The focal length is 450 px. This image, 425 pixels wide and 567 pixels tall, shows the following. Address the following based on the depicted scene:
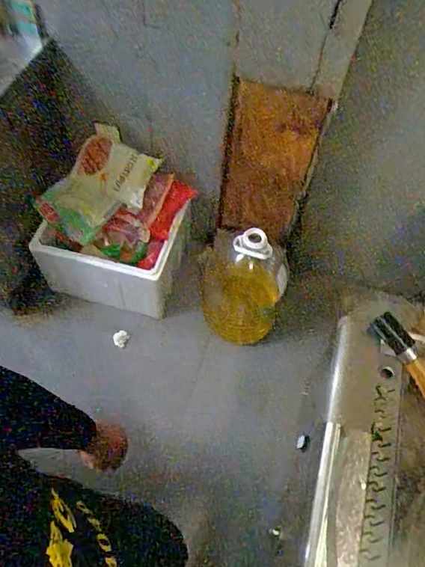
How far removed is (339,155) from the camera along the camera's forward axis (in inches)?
48.16

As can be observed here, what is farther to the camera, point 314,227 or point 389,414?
point 314,227

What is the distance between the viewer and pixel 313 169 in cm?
126.6

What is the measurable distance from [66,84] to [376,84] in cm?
80.7

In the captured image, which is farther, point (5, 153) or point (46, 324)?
point (46, 324)

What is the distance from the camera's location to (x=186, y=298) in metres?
1.61

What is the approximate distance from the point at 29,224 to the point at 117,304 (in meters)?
0.41

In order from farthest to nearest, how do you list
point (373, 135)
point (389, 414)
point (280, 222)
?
point (280, 222) > point (373, 135) > point (389, 414)

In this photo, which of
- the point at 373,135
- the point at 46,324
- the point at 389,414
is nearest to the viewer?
the point at 389,414

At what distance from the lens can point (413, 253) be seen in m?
1.46

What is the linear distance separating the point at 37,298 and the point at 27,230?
25.9 cm

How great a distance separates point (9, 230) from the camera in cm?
158.1

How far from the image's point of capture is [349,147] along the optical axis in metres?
1.21

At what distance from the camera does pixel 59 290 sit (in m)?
1.65

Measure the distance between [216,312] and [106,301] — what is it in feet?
1.32

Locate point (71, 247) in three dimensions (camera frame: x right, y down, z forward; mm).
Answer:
(-492, -127, 1582)

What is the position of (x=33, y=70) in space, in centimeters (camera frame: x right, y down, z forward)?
(-47.0, -55.8, 119.0)

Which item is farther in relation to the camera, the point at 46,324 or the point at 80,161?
the point at 46,324

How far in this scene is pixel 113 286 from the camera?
1597 mm

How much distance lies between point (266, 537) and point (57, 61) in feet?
3.91

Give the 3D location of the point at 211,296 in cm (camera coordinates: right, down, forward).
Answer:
(-0.4, 4.6, 158.6)

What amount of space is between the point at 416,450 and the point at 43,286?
133.4 centimetres

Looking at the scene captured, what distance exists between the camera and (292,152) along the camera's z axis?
4.004ft
